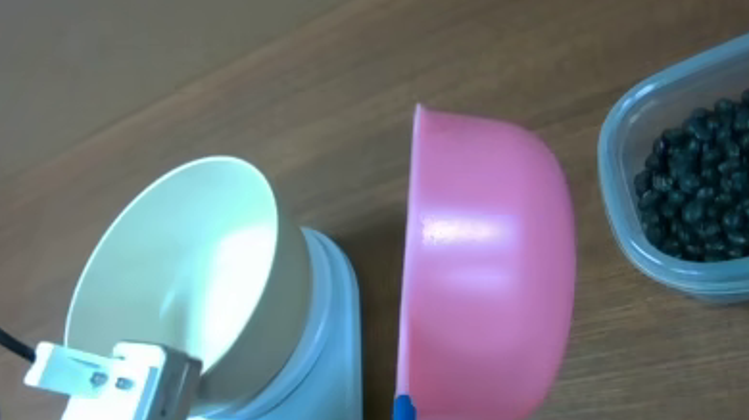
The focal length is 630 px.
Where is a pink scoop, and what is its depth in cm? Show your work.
Position in the image: (486, 311)
Opposite edges: (404, 268), (574, 280)
Size in the image = √((574 - 404)² + (280 - 268)²) = 170 px
Real size ≈ 2.9 cm
Distance = focal length · real size / size in the image = 630 · 2.9 / 170 = 10.7 cm
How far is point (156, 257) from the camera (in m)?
0.430
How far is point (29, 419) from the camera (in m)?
0.537
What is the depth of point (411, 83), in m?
0.495
